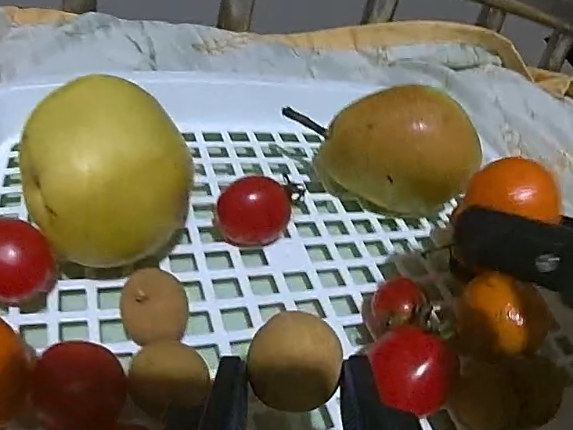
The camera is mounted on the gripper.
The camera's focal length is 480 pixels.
> Imagine wiping the image blank with a sideways stroke beginning at the left border. Does the pear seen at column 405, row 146 vanish ahead of the centre point?
no
> Suppose the pear gets towed away from the small round brown fruit seen at column 297, row 352. Which side of the pear is at the back, left or right?
left
> In a depth map where nearer surfaces are rendered brighter, which of the pear or the small round brown fruit seen at column 297, row 352 would appear darker?
the pear
> If the camera moved only as far as the small round brown fruit seen at column 297, row 352 is away, would it still fall short of the pear?
yes
